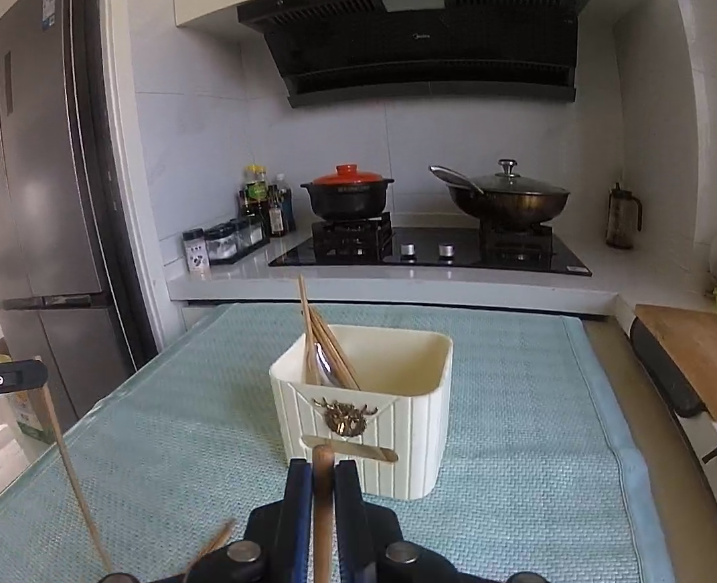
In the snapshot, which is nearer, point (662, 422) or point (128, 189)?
point (662, 422)

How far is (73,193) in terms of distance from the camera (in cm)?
87.3

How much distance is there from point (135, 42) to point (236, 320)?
0.756m

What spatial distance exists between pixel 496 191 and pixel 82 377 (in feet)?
4.338

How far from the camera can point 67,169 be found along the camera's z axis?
85.0cm

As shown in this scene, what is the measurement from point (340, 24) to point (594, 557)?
123.9cm

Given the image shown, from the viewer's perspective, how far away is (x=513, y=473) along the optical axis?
0.377m

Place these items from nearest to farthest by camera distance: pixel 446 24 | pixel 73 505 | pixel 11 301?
1. pixel 73 505
2. pixel 446 24
3. pixel 11 301

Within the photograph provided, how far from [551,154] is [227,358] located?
110.9 centimetres

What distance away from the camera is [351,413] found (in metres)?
0.336

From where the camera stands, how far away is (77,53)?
705mm

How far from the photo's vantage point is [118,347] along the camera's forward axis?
999 millimetres

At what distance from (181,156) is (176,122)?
0.101 m

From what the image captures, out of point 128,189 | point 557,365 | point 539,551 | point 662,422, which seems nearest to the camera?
point 539,551

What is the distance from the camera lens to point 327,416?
0.347m

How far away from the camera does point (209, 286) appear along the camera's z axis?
0.931 meters

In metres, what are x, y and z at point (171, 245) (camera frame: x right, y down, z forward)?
(-0.471, -0.131, 0.972)

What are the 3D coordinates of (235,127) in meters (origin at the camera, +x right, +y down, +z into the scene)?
(-0.391, -0.560, 1.257)

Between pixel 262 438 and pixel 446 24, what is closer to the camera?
pixel 262 438

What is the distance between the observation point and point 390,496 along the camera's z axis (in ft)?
1.183

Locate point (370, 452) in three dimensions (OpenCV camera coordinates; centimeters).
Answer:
(1.2, 14.4, 35.1)

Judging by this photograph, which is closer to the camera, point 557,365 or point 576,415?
point 576,415

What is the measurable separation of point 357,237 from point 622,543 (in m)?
0.905
